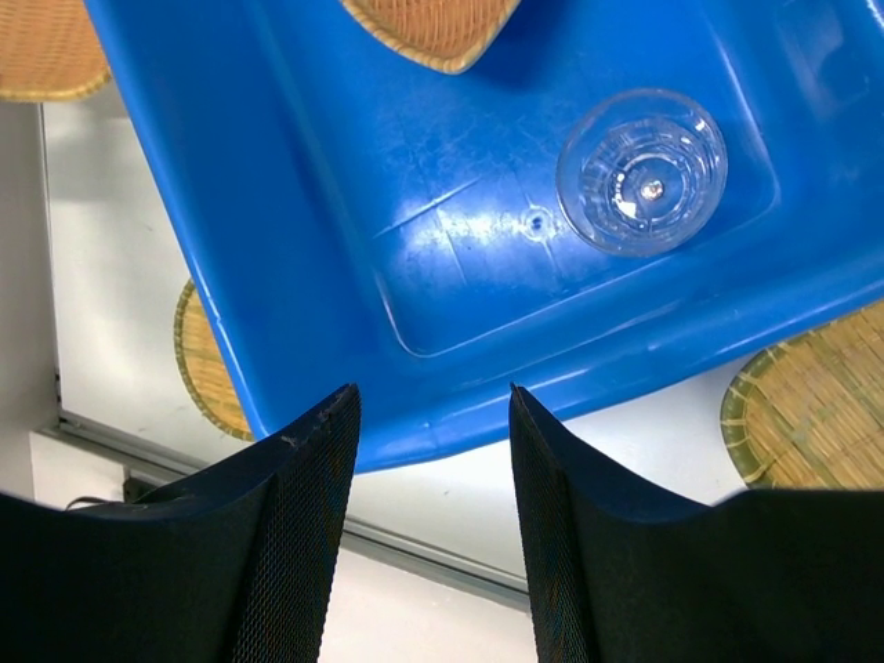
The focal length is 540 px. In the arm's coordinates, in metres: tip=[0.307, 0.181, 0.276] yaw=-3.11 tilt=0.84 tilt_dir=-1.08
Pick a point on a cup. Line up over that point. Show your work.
Cup: at (641, 171)
Spot straight below the gripper: (603, 315)
Offset right in the image ≈ 0.017 m
Offset up in the image ≈ 0.093 m
Image right, in the arm's axes = (cos(yaw), sin(yaw)) = (cos(-3.11), sin(-3.11)) = (-1.000, -0.032)
Image up, in the arm's axes = (-sin(yaw), cos(yaw)) = (0.032, -1.000)
Move = offset right * image right + offset up * image up = 0.017 * (-1.000, -0.032) + 0.093 * (0.032, -1.000) = (-0.014, -0.094) m
Target = tip + move = (0.307, 0.181) + (-0.014, -0.094) = (0.293, 0.087) m
Length of the move = sqrt((-0.014)^2 + (-0.094)^2) = 0.095 m
Lined up before moving (within 0.02 m)? 0.095 >= 0.02, so no
